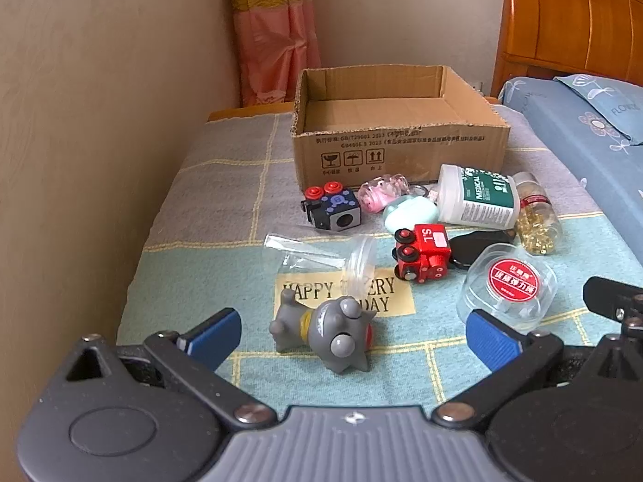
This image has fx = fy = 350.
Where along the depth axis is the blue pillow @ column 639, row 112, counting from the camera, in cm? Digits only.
78
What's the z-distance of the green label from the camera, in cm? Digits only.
34
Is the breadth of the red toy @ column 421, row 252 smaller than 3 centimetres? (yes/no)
no
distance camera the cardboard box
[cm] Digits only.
36
